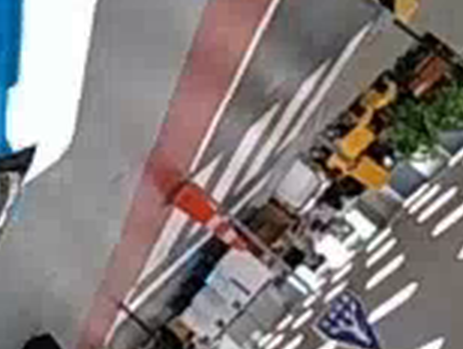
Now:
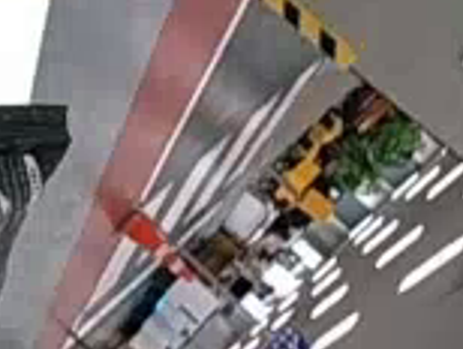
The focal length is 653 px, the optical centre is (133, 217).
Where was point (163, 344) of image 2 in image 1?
[215, 317]
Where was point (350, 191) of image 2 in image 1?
[405, 158]
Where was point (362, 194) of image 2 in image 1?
[417, 161]
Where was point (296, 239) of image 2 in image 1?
[348, 209]
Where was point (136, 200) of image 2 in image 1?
[186, 170]
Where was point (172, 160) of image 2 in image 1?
[221, 131]
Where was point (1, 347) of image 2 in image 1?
[57, 323]
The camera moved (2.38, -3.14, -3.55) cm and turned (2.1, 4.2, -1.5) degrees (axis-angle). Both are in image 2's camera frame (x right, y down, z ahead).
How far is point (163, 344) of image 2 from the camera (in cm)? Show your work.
In image 1: (215, 317)
Lens distortion: small
Corrected for the turn = (215, 317) rotated by (-2.1, -4.2, 1.5) degrees = (164, 342)
Shift in y = 342 - 344 = -2 px, too small to triangulate
Estimated depth ≈ 924.9 cm
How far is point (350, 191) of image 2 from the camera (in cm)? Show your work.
In image 1: (405, 158)
Lens distortion: small
Corrected for the turn = (405, 158) rotated by (-2.1, -4.2, 1.5) degrees = (351, 190)
Shift in x = 351 - 350 = 1 px, too small to triangulate
Estimated depth ≈ 1046.8 cm
